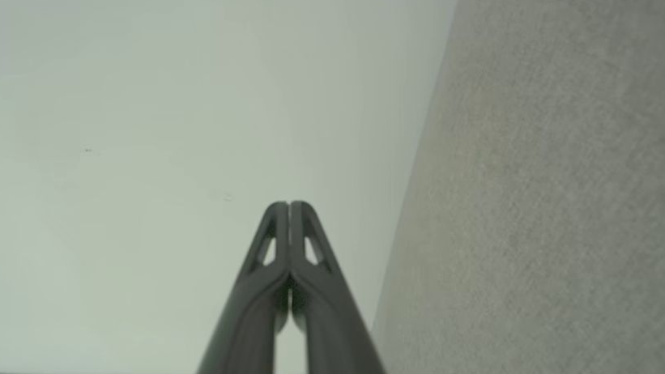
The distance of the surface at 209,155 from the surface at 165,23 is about 21.9 cm.
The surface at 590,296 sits 18.4 cm from the camera.
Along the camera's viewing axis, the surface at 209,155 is 66.0 cm out.
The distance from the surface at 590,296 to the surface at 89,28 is 63.6 cm.
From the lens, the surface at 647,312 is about 15.8 cm away.
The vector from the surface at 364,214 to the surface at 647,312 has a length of 60.3 cm.
